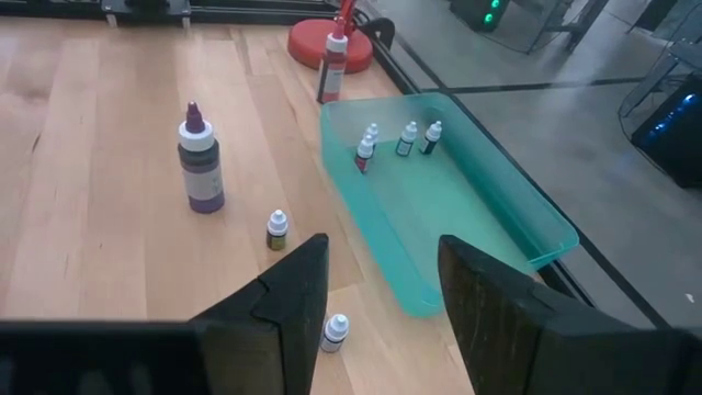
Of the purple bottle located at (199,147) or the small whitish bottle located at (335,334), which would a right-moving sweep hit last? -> The small whitish bottle.
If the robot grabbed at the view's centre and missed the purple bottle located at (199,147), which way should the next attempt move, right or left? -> Left.
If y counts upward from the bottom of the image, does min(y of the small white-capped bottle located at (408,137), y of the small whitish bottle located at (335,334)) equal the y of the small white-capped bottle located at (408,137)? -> No.
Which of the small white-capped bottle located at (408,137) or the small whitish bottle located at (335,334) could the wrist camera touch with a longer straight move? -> The small white-capped bottle.
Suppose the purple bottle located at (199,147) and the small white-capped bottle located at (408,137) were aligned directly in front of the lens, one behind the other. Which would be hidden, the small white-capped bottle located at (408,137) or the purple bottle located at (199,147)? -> The small white-capped bottle.
